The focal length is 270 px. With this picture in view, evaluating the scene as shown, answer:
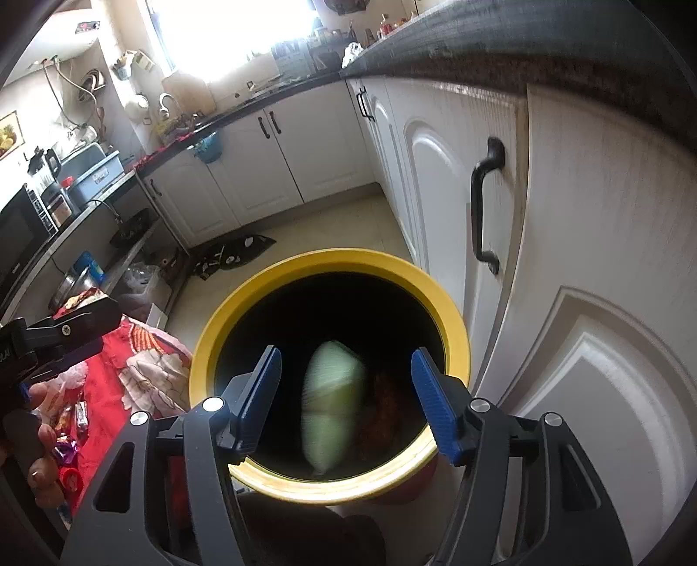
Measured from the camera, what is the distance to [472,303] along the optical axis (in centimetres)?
32.3

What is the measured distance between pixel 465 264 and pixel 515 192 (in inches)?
6.94

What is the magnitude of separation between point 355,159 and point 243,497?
54.93 inches

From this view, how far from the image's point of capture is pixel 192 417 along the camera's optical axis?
0.208 ft

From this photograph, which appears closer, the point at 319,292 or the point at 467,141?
the point at 467,141

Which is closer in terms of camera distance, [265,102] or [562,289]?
[562,289]

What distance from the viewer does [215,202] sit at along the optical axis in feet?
4.46

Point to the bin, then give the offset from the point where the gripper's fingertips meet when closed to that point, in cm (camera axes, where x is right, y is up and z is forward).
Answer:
(331,262), offset (-1.8, 6.5, 18.8)

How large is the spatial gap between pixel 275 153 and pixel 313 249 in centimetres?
54.2

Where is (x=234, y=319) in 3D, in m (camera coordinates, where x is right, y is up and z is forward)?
(-0.130, -0.039, 0.292)

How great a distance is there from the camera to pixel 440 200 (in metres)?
0.35

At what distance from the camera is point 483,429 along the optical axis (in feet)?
0.20

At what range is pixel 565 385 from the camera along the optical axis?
0.13 m

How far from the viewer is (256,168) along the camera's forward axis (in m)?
1.25

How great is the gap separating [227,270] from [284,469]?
53.83 inches

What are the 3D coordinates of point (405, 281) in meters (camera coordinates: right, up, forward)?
(0.063, 0.005, 0.280)

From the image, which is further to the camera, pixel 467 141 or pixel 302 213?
pixel 302 213

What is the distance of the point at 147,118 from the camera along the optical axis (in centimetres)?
123.3
